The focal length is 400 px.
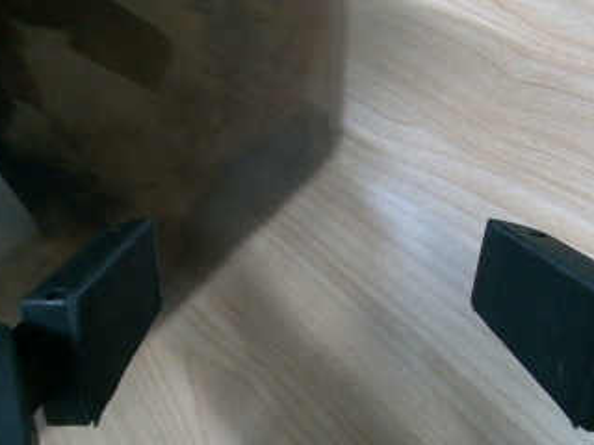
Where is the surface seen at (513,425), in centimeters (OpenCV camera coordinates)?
(6.1, 5.7, 11.6)

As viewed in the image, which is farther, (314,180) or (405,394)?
(314,180)

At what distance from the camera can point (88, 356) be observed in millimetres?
66

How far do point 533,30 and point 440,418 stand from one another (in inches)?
7.11

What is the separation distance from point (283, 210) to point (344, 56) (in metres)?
0.09

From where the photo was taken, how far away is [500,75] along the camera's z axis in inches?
7.25

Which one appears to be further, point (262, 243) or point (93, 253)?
point (262, 243)

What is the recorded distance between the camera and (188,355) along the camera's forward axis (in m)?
0.14

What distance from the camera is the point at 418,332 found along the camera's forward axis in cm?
13.3

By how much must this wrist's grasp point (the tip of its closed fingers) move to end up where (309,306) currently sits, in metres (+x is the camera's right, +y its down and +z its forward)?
(0.001, 0.021, 0.029)

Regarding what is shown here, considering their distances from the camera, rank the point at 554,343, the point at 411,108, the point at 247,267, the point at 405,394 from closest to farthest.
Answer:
the point at 554,343, the point at 405,394, the point at 247,267, the point at 411,108

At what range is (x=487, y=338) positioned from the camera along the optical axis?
129 millimetres

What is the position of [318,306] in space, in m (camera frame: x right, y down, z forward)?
(0.007, 0.030, 0.142)

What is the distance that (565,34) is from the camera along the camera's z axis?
0.19 metres

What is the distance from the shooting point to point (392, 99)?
0.613 ft

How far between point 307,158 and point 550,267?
0.374 ft

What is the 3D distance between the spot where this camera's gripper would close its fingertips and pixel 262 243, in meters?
0.05

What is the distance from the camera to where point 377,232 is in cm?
15.3

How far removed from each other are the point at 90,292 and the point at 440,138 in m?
0.15

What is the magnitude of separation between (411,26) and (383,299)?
149 millimetres

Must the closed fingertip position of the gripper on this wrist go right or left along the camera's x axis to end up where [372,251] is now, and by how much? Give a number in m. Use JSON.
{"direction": "right", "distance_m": 0.025}

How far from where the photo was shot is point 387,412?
0.400ft

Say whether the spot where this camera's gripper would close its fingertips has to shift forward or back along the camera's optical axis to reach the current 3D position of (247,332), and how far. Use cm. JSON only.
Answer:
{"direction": "forward", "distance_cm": 2.8}

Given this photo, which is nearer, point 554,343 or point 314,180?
point 554,343

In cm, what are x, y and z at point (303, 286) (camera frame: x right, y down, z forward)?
(0.2, 2.3, 14.6)

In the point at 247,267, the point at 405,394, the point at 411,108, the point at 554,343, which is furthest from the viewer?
the point at 411,108

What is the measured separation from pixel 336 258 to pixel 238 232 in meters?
0.04
